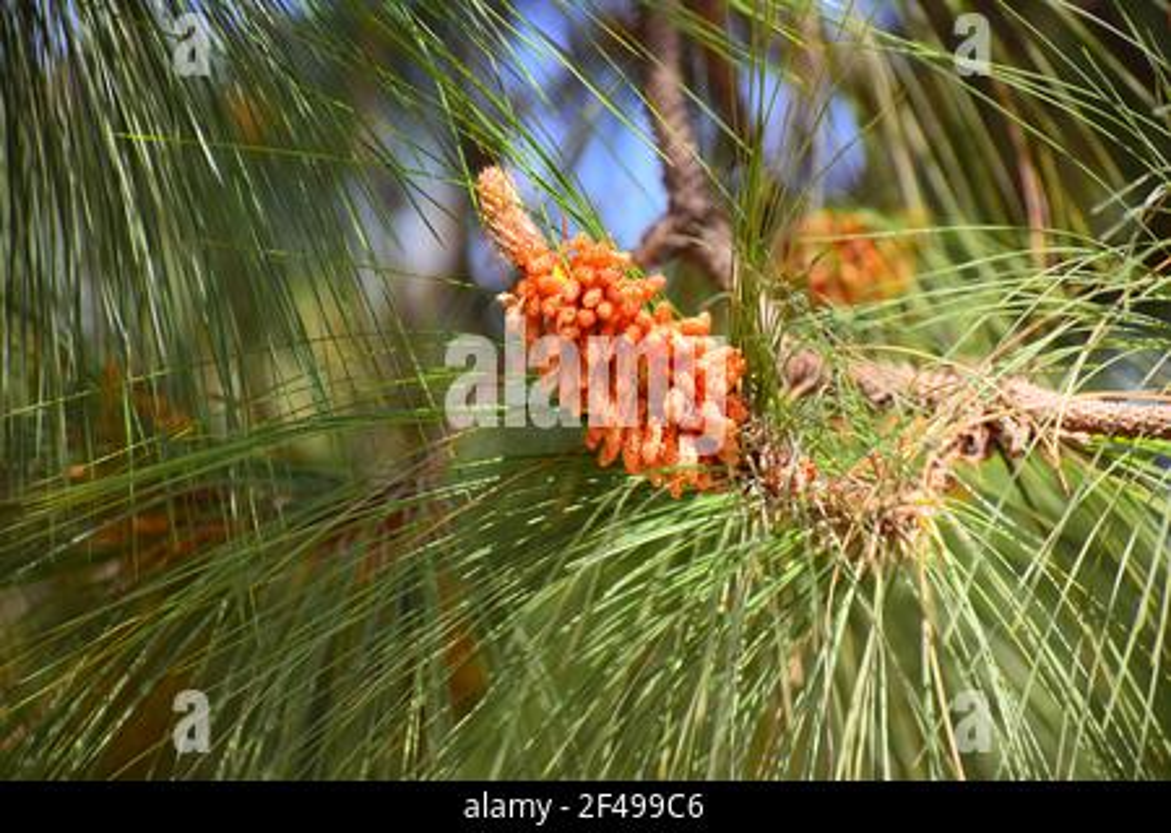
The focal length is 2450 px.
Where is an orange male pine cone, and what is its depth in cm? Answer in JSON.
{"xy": [633, 316], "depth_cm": 61.1}
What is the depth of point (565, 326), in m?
0.60
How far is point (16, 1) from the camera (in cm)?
66.8
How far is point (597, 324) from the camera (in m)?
0.61
